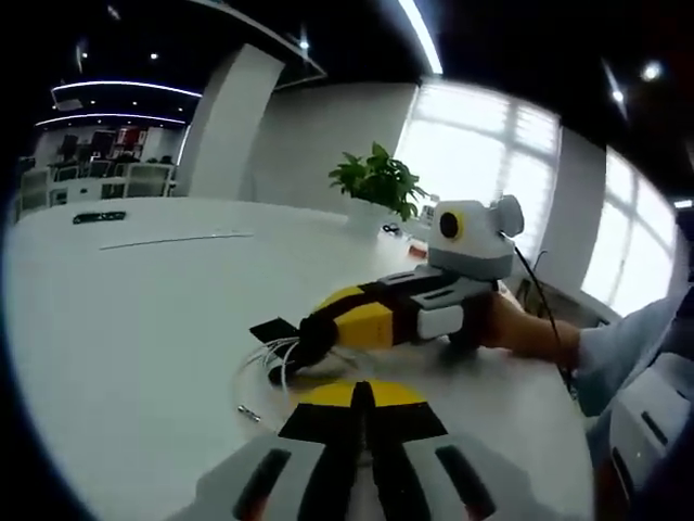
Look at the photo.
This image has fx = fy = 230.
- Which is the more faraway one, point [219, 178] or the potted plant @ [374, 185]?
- Probably point [219, 178].
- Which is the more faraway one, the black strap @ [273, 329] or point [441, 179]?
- Probably point [441, 179].
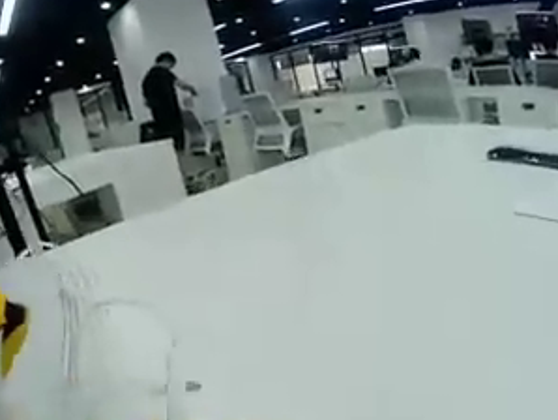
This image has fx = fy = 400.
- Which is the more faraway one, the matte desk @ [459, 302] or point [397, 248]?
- Probably point [397, 248].
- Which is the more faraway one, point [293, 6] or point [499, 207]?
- Probably point [293, 6].
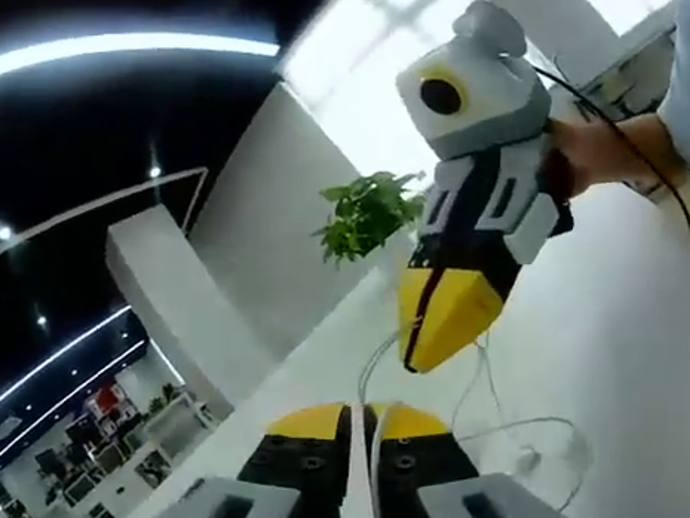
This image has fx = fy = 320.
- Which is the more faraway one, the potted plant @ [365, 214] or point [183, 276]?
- Probably point [183, 276].
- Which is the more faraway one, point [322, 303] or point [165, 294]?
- Probably point [322, 303].
